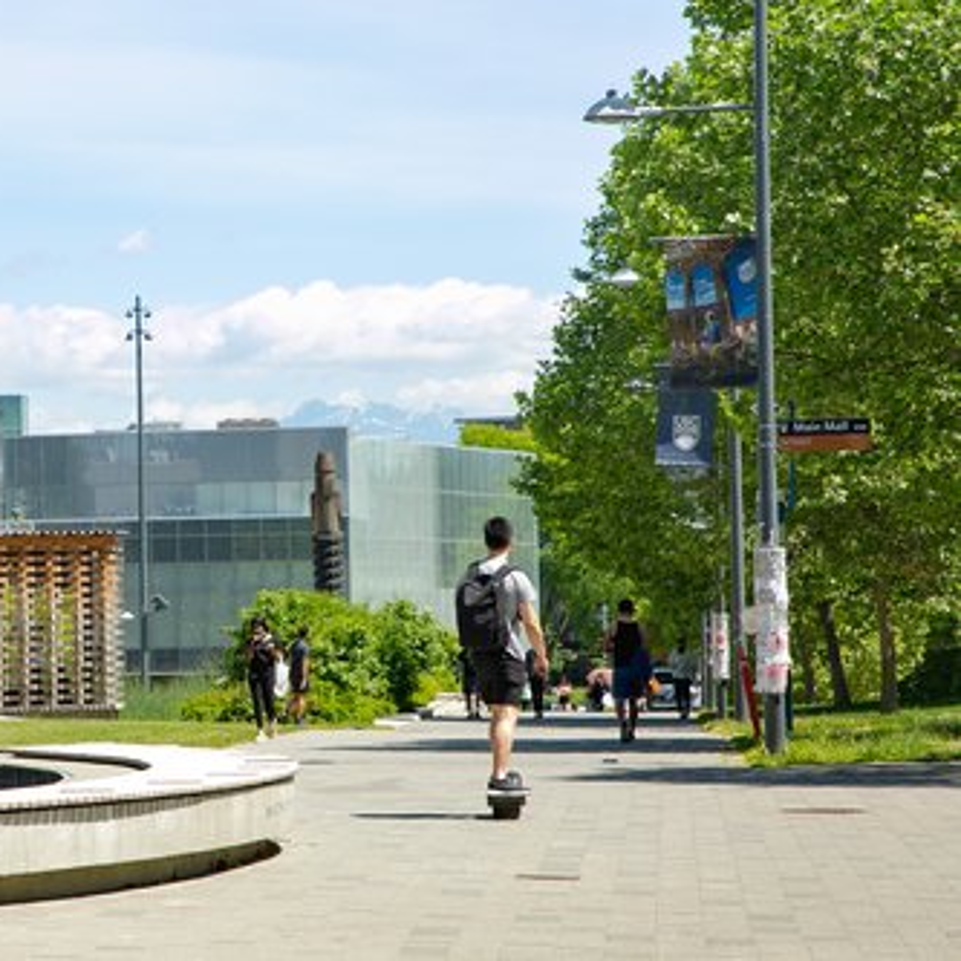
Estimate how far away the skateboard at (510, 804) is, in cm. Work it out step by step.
Opposite edges: (486, 801), (527, 801)
True span: about 25.3 cm
Span in the image = 527 - 486 = 41 px
Focal length: about 3100 px
Depth = focal length * true span / span in the image = 3100 * 25.3 / 41 = 1912.9 cm
